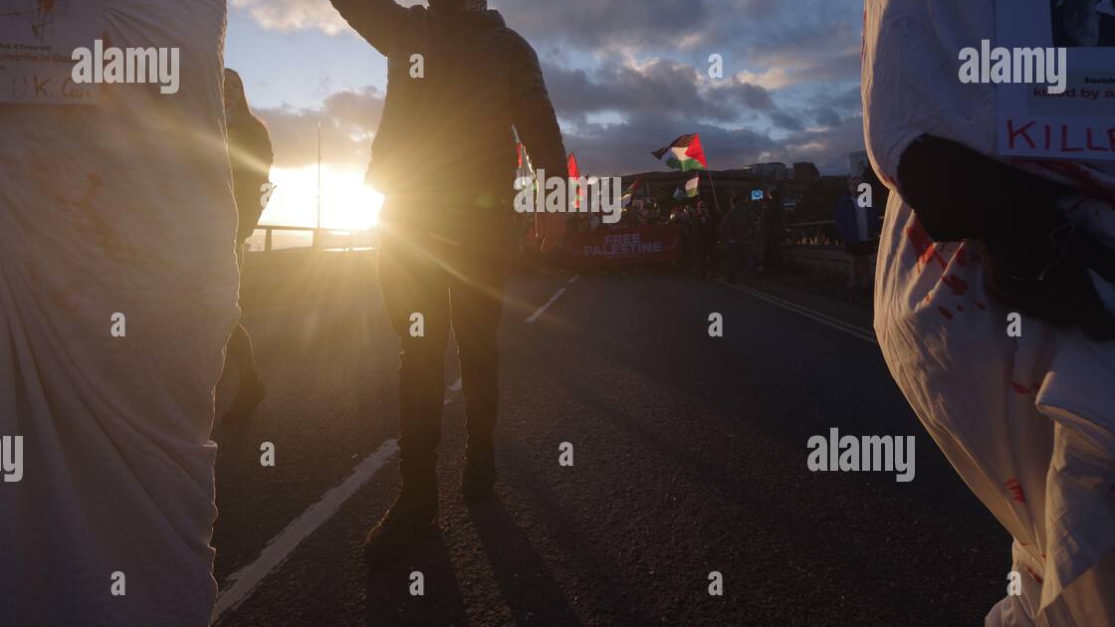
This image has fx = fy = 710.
Question: gripper aperture needed for the shoe at pixel column 402, row 523 in centimetres? Number only.
Answer: 10

Question: Estimate the physical length of the shoe at pixel column 402, row 523 from the picture. Measure in centimetres. Number only.
Answer: 29

Question: Report the point-to-point distance between the dark trousers at pixel column 443, row 305 and the shoe at pixel column 402, row 523. Measure in centimetres. Number only.
Answer: 59

Question: Could you estimate how far the dark trousers at pixel column 443, row 305 is from the camera in centimetres? Number only.
Answer: 205

